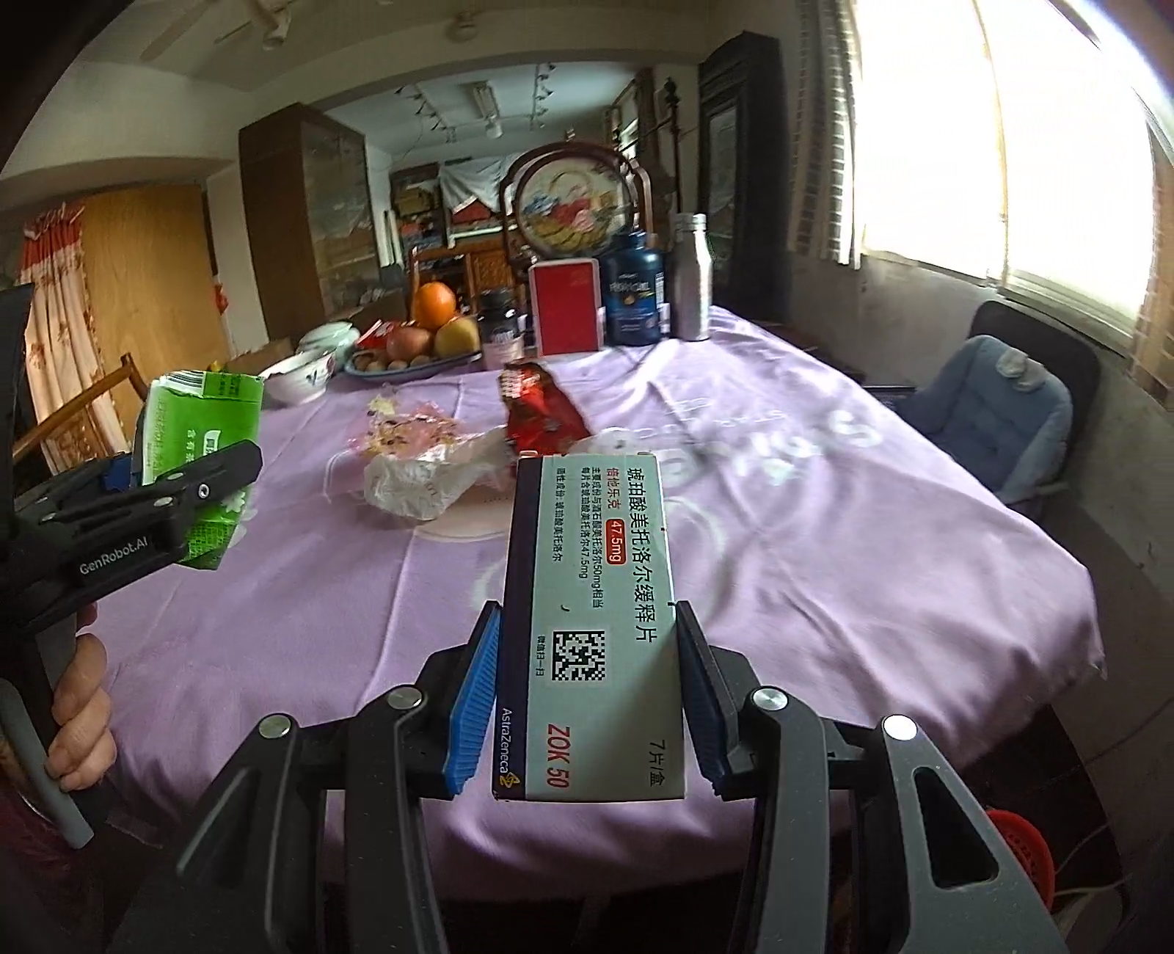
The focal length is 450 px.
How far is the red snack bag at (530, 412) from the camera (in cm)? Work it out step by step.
Actual size ≈ 5.0 cm
Edge pixels: (506, 430), (562, 390)
Size in pixels = √((562 - 506)² + (430 - 390)²) = 69 px
Distance from the camera = focal length × actual size / size in pixels = 450 × 5.0 / 69 = 32.6 cm
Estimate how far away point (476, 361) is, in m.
0.640
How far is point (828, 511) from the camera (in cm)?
29.6
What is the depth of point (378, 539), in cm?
30.8
